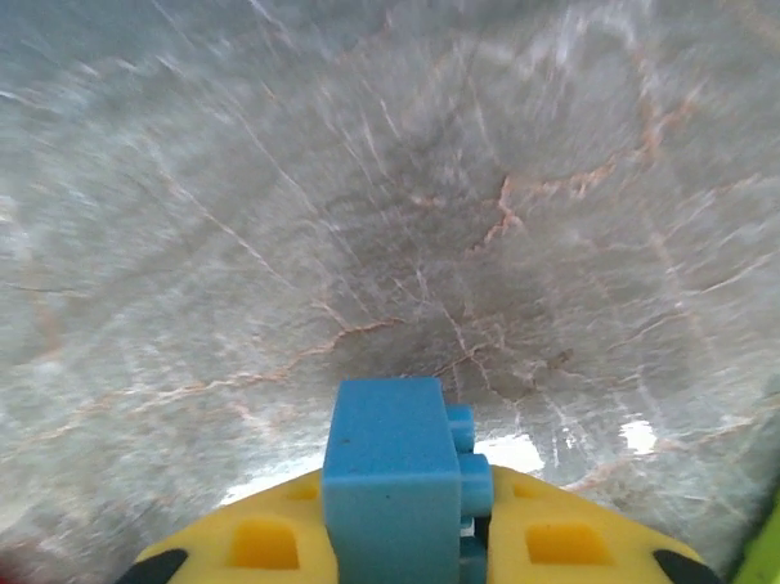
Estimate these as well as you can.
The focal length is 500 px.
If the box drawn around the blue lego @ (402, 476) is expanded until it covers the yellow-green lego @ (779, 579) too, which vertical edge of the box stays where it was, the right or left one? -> left
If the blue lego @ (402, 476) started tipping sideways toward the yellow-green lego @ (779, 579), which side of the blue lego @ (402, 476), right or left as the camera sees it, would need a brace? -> right
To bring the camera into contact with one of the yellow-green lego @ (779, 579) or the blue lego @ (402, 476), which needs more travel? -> the yellow-green lego
